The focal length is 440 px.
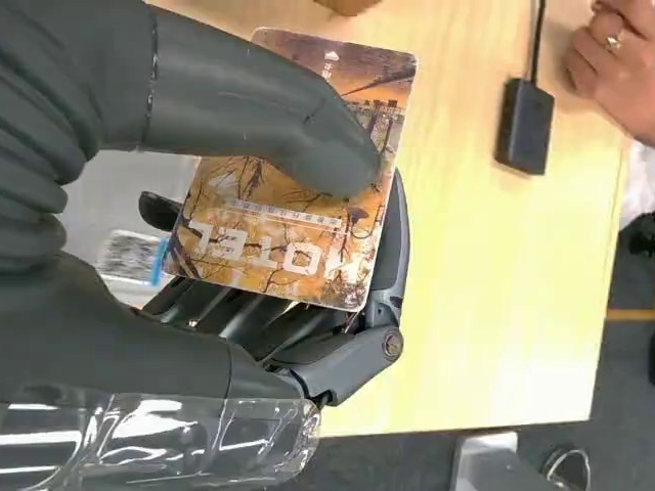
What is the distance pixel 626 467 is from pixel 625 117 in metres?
2.19

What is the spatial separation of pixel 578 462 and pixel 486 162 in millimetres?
1876

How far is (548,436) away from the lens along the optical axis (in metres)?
1.60

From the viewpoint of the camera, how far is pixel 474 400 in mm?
364

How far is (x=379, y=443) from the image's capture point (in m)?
1.23

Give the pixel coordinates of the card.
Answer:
(296, 221)

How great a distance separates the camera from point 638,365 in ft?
6.33

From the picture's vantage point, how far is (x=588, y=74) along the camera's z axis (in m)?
0.39

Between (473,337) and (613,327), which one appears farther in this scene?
(613,327)

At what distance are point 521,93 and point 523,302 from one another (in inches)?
7.18

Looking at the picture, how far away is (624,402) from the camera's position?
188.2 centimetres

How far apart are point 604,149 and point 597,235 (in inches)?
3.57

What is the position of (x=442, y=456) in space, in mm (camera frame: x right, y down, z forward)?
(368, 674, 1373)

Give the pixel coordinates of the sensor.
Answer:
(125, 257)

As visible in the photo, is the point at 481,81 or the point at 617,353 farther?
the point at 617,353

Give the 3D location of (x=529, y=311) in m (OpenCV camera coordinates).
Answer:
(0.188, 0.061, 0.395)

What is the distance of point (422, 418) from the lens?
332 mm

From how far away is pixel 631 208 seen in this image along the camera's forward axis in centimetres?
80.5
